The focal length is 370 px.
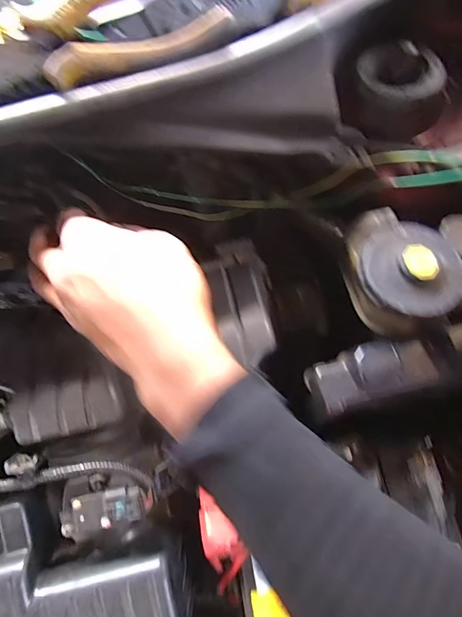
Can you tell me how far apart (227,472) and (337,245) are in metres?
0.22

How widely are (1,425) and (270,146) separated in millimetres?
313

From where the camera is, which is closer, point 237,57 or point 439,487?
point 237,57

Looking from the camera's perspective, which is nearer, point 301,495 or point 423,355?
point 301,495

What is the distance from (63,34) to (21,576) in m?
0.37

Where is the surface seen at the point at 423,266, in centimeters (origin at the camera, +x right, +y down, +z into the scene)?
(13.0, -2.9, 25.1)

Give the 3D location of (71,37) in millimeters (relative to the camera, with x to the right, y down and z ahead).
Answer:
(-87, -148, 202)

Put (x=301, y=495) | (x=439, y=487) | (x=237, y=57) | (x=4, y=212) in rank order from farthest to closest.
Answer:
(x=4, y=212)
(x=439, y=487)
(x=237, y=57)
(x=301, y=495)

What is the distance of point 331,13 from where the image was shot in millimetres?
239

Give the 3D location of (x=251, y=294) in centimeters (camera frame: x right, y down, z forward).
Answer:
(1.7, -1.1, 30.4)

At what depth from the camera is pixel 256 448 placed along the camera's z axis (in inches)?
6.19

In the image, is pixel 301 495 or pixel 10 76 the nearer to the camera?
pixel 301 495

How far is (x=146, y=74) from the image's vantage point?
0.21 metres

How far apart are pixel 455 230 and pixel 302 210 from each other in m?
0.14

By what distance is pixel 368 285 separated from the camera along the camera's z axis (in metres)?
0.26

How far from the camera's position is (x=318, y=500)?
0.492ft

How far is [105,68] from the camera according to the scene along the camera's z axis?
20.7 centimetres

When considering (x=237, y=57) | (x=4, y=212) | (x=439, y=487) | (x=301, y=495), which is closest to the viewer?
(x=301, y=495)

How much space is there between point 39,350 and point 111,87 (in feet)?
0.69

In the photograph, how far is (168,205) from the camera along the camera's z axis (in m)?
0.40

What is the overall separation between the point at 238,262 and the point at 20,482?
23.6 centimetres

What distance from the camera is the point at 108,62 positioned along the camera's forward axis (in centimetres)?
20.6

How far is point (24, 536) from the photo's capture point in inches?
11.80
